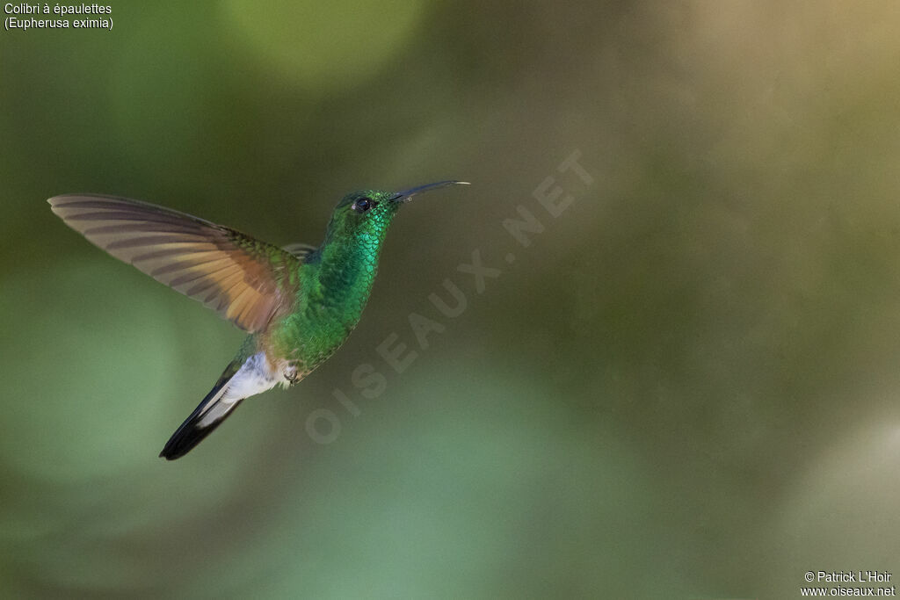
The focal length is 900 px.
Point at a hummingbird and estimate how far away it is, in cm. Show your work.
Position in the image: (252, 285)
Edge pixels: (50, 206), (367, 300)
Apparent size = √((367 − 50)² + (300 − 206)²) = 331 px
Physical size ≈ 7.6 cm
Depth = focal length × physical size / apparent size = 900 × 7.6 / 331 = 20.7 cm
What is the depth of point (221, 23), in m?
0.290
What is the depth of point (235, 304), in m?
0.210
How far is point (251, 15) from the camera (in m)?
0.288
